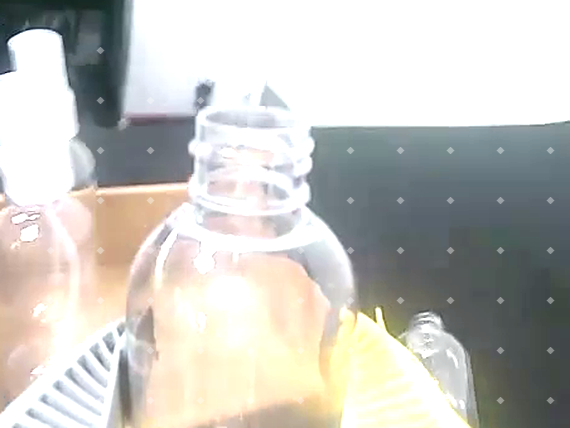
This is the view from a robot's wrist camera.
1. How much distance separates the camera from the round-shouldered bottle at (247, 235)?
Judging by eye, the round-shouldered bottle at (247, 235) is 96 millimeters from the camera.
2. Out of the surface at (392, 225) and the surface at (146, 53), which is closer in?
When the surface at (392, 225) and the surface at (146, 53) are compared by distance to the camera, the closer is the surface at (392, 225).
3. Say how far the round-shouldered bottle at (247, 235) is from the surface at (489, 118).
The segment joining the round-shouldered bottle at (247, 235) and the surface at (489, 118) has a length of 882 millimeters.
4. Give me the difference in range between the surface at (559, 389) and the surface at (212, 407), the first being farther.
Taking the surface at (212, 407) as the reference, the surface at (559, 389) is farther away by 264 millimeters.
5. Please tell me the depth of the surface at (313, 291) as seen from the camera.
The surface at (313, 291) appears at a camera distance of 99 millimeters.
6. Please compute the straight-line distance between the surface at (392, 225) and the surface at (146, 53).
The surface at (146, 53) lies at a distance from the surface at (392, 225) of about 1564 millimeters.
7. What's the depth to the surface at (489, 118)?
The surface at (489, 118) has a depth from the camera of 907 millimeters.
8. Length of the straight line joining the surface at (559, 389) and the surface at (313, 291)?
From the surface at (559, 389) to the surface at (313, 291) it is 321 millimeters.
